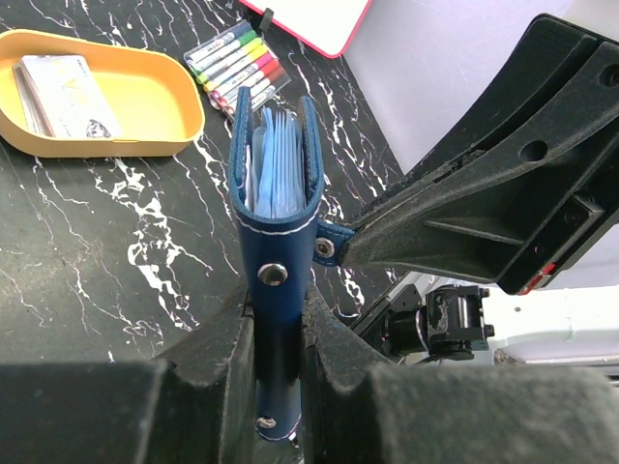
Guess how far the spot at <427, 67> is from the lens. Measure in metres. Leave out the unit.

0.724

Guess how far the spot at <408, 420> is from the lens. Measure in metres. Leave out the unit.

0.031

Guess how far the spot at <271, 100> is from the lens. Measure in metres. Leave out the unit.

0.590

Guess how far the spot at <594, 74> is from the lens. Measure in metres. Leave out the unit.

0.150

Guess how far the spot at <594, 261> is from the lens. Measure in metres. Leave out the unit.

0.690

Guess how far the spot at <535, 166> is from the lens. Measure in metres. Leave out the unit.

0.155

